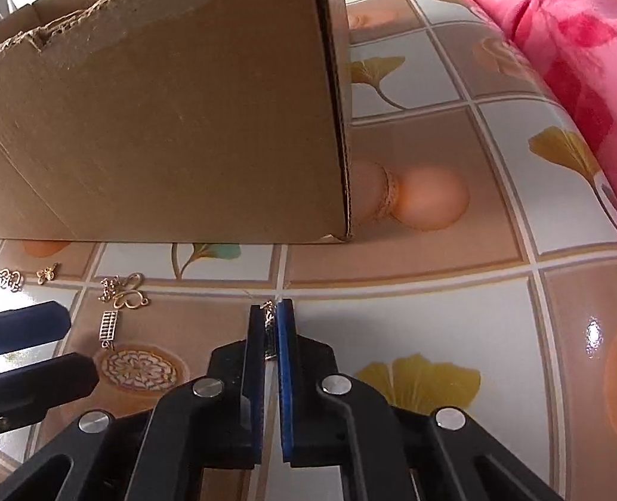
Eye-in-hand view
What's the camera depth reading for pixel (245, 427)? 72mm
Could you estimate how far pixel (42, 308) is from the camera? 121mm
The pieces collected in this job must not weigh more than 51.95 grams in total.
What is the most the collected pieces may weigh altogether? They may weigh at most 51.95 grams in total.
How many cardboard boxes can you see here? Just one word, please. One
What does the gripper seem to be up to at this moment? It seems to be picking up a small, shiny metallic piece, perhaps jewelry, from the patterned surface.
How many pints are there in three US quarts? Six pints
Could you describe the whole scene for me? A black gripper reaches over a surface printed with peach and white squares and yellow leaf shapes, with a small shiny piece between its jaws. A few more small metallic pieces lie to the left, in front of a brown cardboard box. Bright pink patterned fabric shows in the upper right corner.
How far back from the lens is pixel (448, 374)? 110mm
